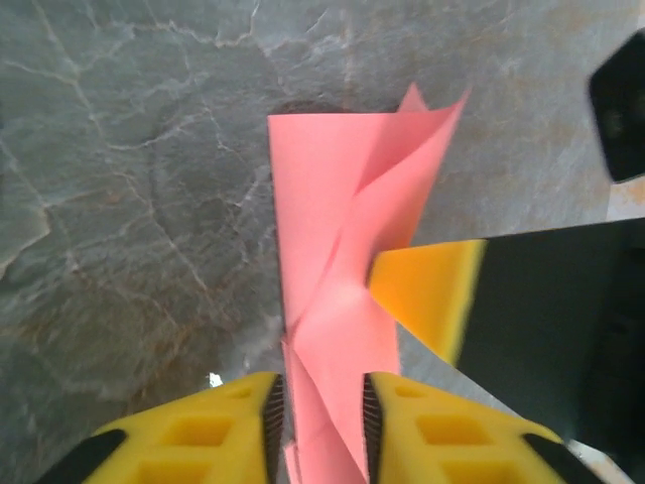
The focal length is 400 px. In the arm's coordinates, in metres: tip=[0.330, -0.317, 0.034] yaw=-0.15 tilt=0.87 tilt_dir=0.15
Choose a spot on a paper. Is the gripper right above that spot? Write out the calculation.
Paper: at (355, 175)
Where the gripper would land: (264, 360)
Gap right in the picture: about 0.036 m
Gap up in the picture: about 0.048 m
Picture right, in the arm's axes = (cos(yaw), sin(yaw)) = (cos(-0.15), sin(-0.15)) = (0.989, -0.149)
Picture up, in the arm's axes = (-sin(yaw), cos(yaw)) = (0.149, 0.989)
Move = gap right * picture right + gap up * picture up = 0.036 * (0.989, -0.149) + 0.048 * (0.149, 0.989) = (0.043, 0.042) m
Target = tip + move = (0.330, -0.317) + (0.043, 0.042) = (0.373, -0.275) m
Distance to move = sqrt(0.043^2 + 0.042^2) = 0.060 m
Lined up (within 0.02 m)? 0.060 >= 0.02, so no
